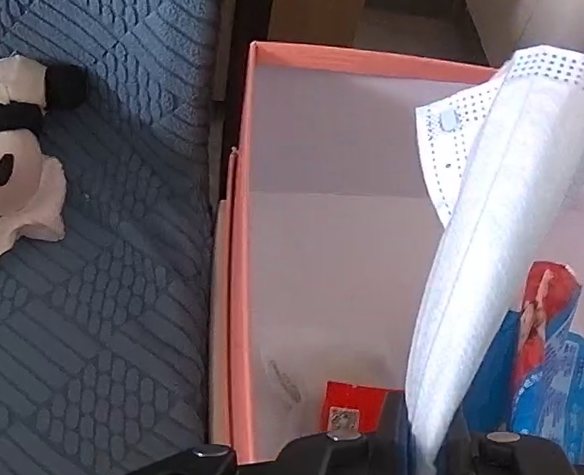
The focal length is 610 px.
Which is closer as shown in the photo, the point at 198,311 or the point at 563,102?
the point at 563,102

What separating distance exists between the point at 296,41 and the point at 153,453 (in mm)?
708

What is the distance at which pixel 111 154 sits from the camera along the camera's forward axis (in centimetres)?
40.5

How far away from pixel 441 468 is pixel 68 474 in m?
0.246

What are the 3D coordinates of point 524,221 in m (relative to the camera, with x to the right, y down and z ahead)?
(0.049, -0.004, 0.123)

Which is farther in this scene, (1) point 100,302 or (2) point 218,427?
(1) point 100,302

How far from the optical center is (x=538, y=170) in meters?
0.126

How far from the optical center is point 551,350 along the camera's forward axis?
27.9 cm

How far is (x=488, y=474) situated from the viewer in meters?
0.095

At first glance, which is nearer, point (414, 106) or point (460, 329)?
point (460, 329)

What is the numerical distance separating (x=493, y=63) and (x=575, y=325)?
84.0cm

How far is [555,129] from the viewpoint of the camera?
12.9cm

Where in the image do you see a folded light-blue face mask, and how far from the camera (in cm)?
(498,243), 12.2 cm

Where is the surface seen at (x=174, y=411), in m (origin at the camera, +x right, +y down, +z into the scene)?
(-0.066, 0.091, 0.314)

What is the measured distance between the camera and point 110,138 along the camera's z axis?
0.402m

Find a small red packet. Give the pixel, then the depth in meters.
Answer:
(356, 402), 0.299 meters

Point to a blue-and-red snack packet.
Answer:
[547, 373]

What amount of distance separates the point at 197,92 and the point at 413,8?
1028 mm

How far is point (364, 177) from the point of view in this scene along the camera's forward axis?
41.3 centimetres

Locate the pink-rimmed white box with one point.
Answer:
(238, 243)

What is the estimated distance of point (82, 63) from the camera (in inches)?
14.60
